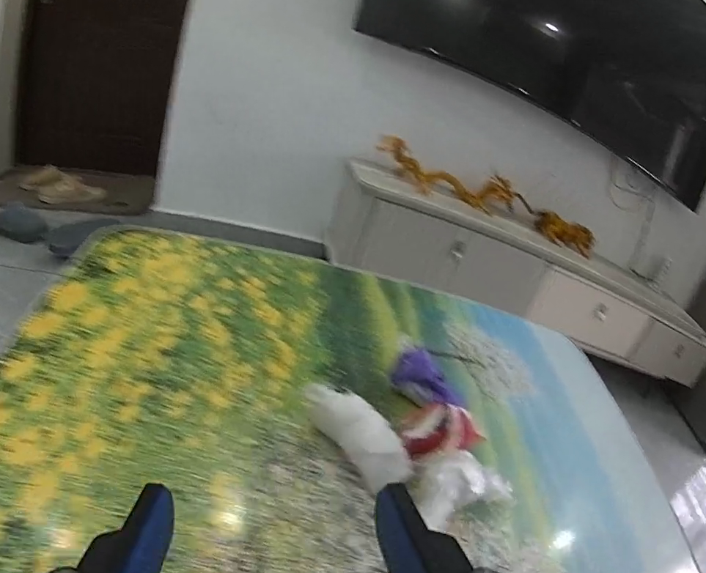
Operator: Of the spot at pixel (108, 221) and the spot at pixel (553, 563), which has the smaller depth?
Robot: spot at pixel (553, 563)
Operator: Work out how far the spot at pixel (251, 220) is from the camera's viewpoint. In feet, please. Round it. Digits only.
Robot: 5
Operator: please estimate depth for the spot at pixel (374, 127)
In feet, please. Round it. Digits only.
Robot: 5
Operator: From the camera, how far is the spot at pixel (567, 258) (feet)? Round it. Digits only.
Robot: 5
